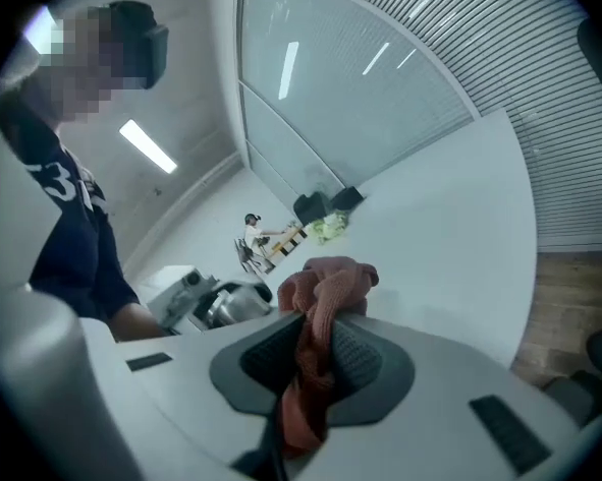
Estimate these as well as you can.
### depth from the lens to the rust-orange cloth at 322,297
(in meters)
Estimated at 0.093 meters.

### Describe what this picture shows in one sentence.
A tilted wide-angle view from a gripper holding a reddish cloth over a white table, with a person in a dark blue top on the left and another person seated in the background of a bright room.

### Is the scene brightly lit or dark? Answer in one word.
Bright

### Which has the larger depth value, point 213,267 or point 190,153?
That would be point 213,267.

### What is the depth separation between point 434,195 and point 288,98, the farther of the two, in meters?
About 0.706 meters further away.

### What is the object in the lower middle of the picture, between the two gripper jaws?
It is a crumpled reddish-orange cloth.

